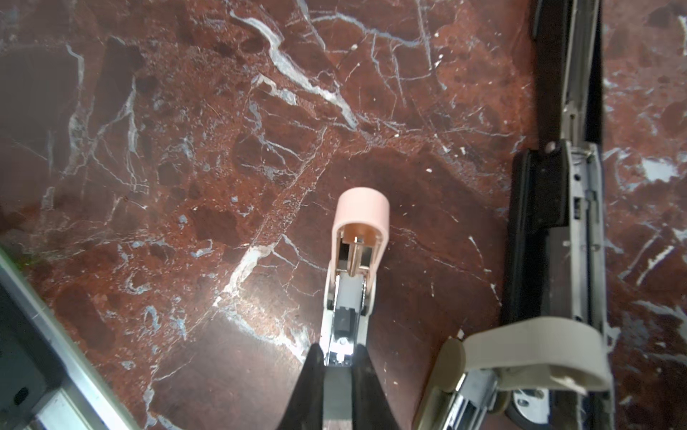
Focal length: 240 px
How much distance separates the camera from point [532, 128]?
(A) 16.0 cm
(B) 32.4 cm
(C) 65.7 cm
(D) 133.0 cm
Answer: (A) 16.0 cm
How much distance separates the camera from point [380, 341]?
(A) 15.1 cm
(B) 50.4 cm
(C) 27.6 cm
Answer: (A) 15.1 cm
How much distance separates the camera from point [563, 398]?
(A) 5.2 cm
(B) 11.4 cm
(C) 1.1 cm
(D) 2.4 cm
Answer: (B) 11.4 cm
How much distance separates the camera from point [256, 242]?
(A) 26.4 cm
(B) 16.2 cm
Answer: (B) 16.2 cm
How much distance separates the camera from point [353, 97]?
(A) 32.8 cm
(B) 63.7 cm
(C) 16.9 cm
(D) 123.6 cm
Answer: (C) 16.9 cm
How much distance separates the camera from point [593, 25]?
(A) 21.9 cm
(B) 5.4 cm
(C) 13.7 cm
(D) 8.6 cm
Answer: (C) 13.7 cm
